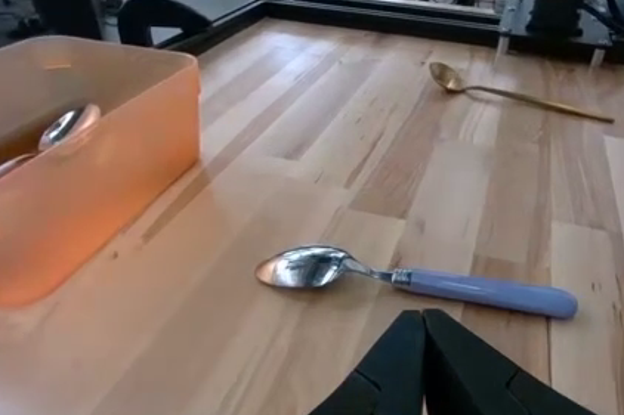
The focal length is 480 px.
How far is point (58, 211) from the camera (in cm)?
23.0
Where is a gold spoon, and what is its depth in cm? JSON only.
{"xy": [445, 76], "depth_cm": 45.8}
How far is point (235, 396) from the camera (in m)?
0.20
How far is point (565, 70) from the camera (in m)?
0.53
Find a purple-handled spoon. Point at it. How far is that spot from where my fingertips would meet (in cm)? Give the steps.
Where the fingertips would meet: pixel (426, 333), depth: about 11.0 cm
Purple-handled spoon: pixel (308, 266), depth: about 25.3 cm
Ahead = object depth - fingertip depth = 25.3 - 11.0 = 14.3 cm
Right of the fingertips: about -4.9 cm
Down from the fingertips: about -1.0 cm
Straight-line distance = sqrt(ahead^2 + right^2 + down^2) = sqrt(14.3^2 + (-4.9)^2 + (-1.0)^2) = 15.1 cm
